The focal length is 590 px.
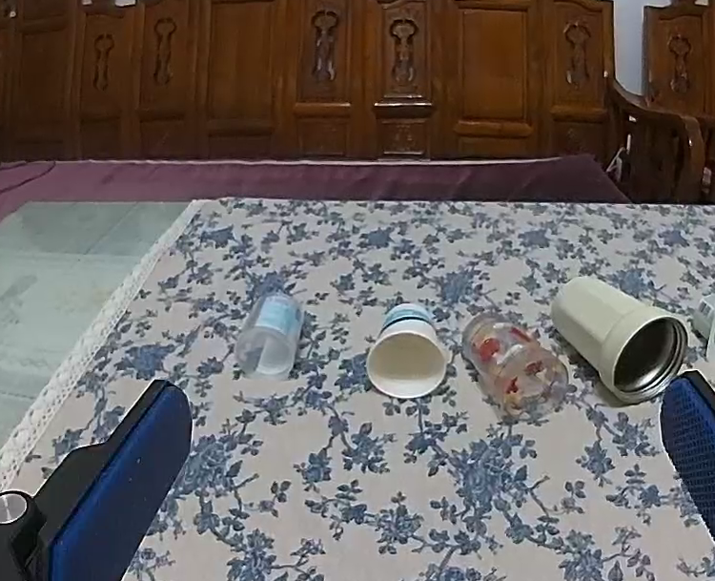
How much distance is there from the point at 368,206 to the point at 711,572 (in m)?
0.748

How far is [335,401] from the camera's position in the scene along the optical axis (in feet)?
1.773

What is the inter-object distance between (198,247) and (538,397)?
525 mm

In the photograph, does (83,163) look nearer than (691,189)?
No

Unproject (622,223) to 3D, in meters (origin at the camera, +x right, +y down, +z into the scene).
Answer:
(0.422, -0.101, 0.867)

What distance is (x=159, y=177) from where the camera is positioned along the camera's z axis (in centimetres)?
146.0

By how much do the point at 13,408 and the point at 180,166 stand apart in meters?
1.133

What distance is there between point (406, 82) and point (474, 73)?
0.188m

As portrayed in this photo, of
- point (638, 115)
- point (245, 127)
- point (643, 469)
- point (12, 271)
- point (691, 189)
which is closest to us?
point (643, 469)

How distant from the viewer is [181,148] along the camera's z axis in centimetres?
163.1

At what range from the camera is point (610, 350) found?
482 millimetres

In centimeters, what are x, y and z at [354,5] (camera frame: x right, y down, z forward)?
(-2.3, -77.6, 147.5)

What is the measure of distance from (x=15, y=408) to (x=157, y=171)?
1.101 m

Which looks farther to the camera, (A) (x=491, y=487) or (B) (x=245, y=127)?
(B) (x=245, y=127)

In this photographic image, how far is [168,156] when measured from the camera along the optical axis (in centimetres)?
164.3

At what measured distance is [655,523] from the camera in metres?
0.382

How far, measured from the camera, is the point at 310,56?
152.6 cm

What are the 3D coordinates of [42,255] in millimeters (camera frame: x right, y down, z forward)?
(-498, -41, 828)

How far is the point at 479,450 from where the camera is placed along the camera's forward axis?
0.475 metres

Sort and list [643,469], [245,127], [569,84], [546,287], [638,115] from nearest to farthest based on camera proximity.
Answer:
1. [643,469]
2. [546,287]
3. [638,115]
4. [569,84]
5. [245,127]

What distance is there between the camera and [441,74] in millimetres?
1503

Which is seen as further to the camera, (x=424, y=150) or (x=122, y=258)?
(x=424, y=150)

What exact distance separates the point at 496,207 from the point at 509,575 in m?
0.680
